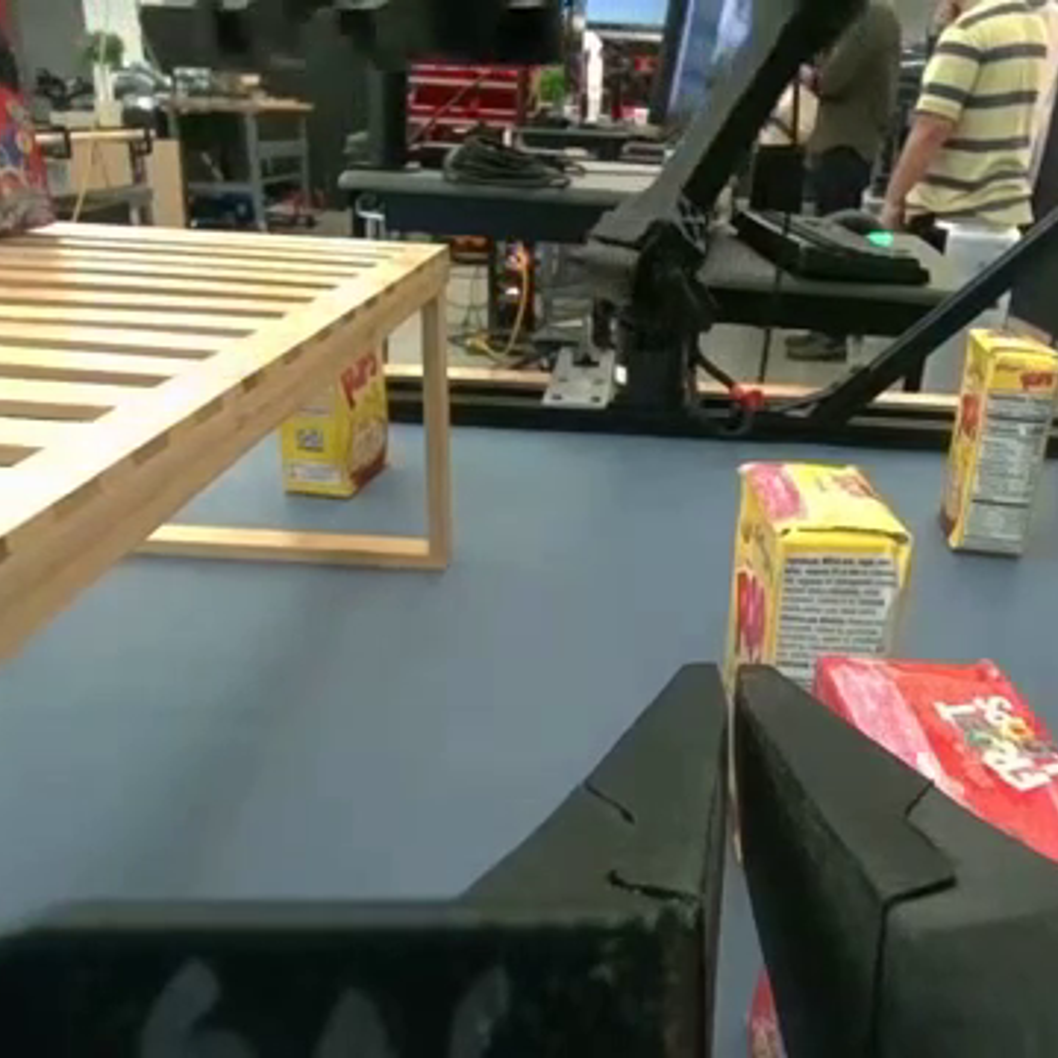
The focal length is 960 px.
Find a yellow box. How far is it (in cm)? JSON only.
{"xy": [1009, 377], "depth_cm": 53.2}
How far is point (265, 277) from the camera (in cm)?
35.5
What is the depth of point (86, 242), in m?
0.41
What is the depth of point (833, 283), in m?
1.13
